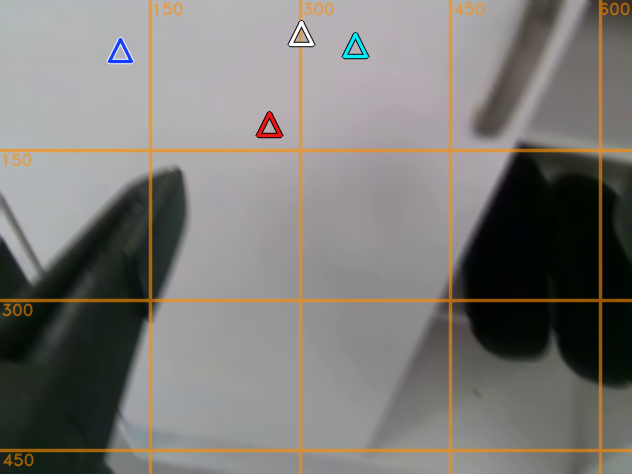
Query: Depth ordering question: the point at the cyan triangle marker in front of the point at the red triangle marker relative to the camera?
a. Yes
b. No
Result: a
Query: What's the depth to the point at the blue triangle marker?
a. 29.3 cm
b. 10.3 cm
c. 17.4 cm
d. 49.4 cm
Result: a
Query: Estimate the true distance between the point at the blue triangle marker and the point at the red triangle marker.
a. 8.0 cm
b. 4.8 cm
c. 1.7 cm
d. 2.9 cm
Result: a
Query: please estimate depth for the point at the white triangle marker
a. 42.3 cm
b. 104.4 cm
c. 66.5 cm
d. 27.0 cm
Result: d
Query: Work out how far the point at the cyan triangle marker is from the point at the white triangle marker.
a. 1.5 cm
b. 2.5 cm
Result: b
